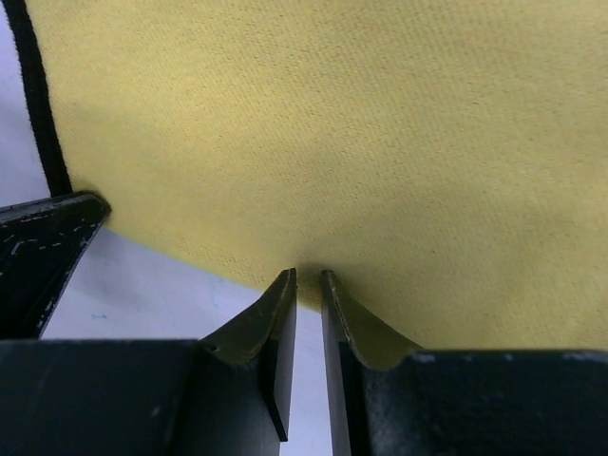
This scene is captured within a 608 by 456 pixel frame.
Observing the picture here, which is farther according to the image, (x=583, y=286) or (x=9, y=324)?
(x=9, y=324)

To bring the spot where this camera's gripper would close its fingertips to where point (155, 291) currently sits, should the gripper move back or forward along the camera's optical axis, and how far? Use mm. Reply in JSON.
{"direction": "forward", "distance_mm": 55}

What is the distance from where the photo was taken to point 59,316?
0.260 metres

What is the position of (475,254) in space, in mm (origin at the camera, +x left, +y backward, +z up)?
(-55, -125, -7)

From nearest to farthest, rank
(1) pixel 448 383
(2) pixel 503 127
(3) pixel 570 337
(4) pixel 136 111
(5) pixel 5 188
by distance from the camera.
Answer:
(1) pixel 448 383, (2) pixel 503 127, (3) pixel 570 337, (4) pixel 136 111, (5) pixel 5 188

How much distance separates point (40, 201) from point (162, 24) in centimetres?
9.5

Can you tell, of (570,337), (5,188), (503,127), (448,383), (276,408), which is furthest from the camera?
(5,188)

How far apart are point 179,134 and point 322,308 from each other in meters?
0.090

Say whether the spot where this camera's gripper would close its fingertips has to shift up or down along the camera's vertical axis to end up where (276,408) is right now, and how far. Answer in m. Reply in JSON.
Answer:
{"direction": "down", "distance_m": 0.017}

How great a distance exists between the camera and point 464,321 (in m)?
0.140

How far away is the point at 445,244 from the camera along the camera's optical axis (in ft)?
0.420

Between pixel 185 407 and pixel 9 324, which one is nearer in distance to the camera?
pixel 185 407

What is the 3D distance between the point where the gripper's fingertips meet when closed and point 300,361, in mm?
60

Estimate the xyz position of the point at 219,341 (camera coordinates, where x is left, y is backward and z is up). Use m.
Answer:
(0.019, -0.078, -0.023)

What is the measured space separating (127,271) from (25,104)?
0.306 ft

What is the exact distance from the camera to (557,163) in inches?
4.13

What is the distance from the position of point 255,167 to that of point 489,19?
0.287ft

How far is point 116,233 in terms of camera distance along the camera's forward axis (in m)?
0.193

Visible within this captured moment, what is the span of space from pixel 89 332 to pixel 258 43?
0.232 m

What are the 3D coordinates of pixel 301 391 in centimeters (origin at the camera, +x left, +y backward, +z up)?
(0.5, -19.9, -8.4)

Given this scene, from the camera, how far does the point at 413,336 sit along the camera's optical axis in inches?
5.98

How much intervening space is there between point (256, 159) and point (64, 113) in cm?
9.6

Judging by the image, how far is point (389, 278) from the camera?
0.469ft

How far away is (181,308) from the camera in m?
0.203

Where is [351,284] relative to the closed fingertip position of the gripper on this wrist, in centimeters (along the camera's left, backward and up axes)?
(-1.8, -0.1, -0.2)

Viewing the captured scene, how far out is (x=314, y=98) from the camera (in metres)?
0.121

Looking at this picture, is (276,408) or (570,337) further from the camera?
(570,337)
